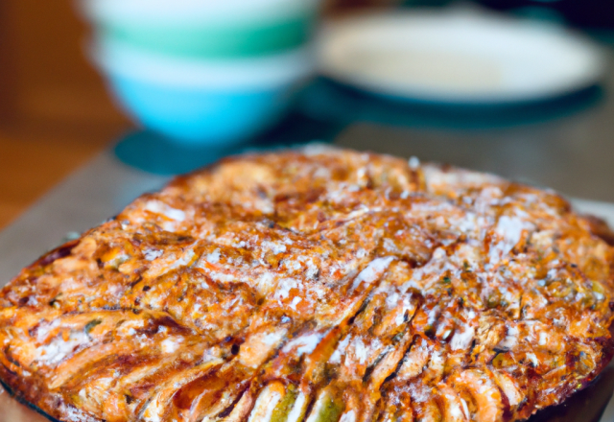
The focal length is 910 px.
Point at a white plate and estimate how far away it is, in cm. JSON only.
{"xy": [458, 57], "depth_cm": 83.4}
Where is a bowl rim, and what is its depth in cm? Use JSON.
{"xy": [202, 69], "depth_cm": 62.9}
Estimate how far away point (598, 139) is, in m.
0.70
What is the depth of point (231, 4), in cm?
62.5
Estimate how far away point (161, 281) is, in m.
0.42
